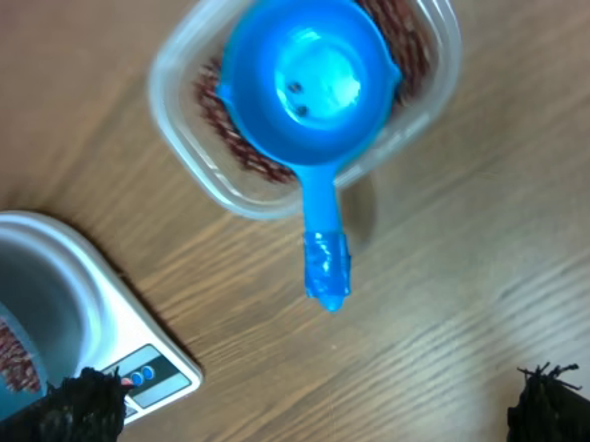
Input: Measure how far the small bright blue plastic scoop seen at (310, 75) is from the gripper's fingertips. Reply in plain English.
Output: The gap between the jaw tips and the small bright blue plastic scoop seen at (310, 75) is about 0.211 m.
